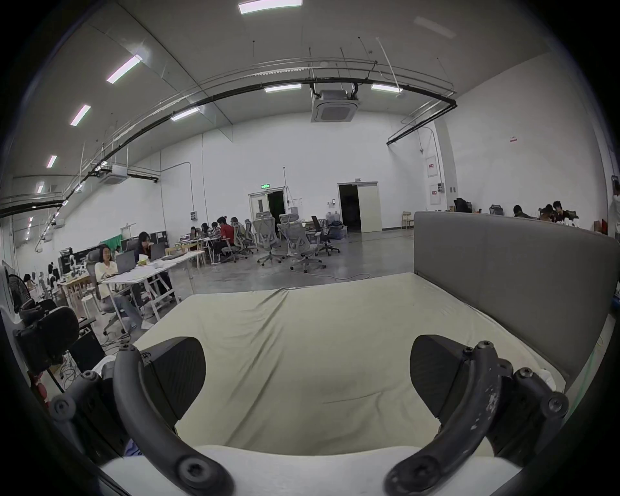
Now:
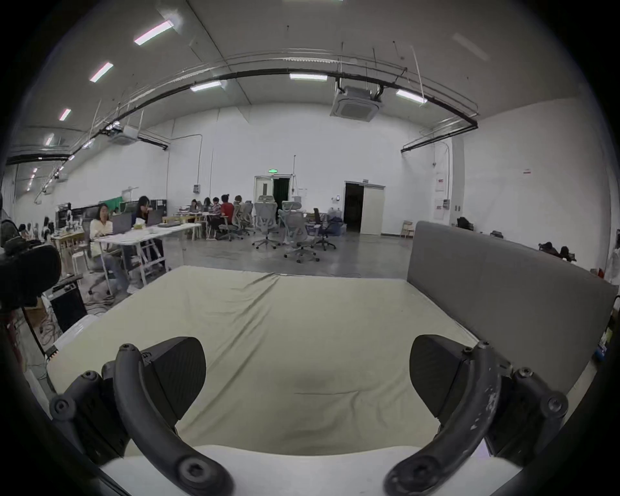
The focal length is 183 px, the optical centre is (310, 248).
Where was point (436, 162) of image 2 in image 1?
[423, 148]
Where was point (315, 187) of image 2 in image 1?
[310, 195]
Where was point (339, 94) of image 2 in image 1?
[316, 99]
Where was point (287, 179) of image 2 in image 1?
[280, 192]
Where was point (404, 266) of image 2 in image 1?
[410, 258]
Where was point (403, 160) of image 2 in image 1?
[390, 152]
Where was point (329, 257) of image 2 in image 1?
[335, 262]
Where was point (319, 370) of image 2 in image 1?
[340, 377]
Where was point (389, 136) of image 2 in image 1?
[373, 131]
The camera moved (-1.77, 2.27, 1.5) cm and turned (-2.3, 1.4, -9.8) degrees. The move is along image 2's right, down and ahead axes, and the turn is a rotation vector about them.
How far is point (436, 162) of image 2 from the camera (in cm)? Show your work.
Match in image 1: (423, 148)
Lens distortion: too large to triangulate
Depth ≈ 607.7 cm
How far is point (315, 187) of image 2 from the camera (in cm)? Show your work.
Match in image 1: (310, 195)
Lens distortion: small
With the camera's turn undone = (310, 195) rotated by (2.3, -1.4, 9.8) degrees = (315, 187)
Shift in x = 315 - 315 = 0 px, too small to triangulate
Depth ≈ 668.5 cm
